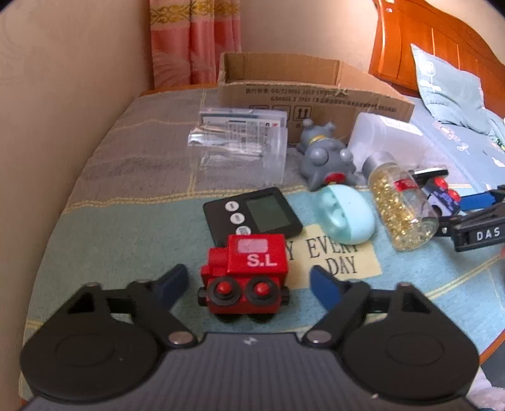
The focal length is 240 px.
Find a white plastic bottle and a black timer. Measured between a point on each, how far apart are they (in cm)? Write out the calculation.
White plastic bottle: pixel (378, 133), depth ≈ 19.8 cm
Black timer: pixel (252, 215), depth ≈ 18.6 cm
Gap in the image plane ≈ 14.9 cm
Depth gap = 19.8 - 18.6 = 1.2 cm
Total distance = √(gap in the image plane² + depth gap²) = √(14.9² + 1.2²) = 14.9 cm
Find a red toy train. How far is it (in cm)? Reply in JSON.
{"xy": [244, 278], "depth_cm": 12.6}
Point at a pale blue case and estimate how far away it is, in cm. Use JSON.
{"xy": [345, 213], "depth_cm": 17.1}
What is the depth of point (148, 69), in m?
0.465
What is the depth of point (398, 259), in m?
0.166
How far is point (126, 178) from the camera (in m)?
0.222
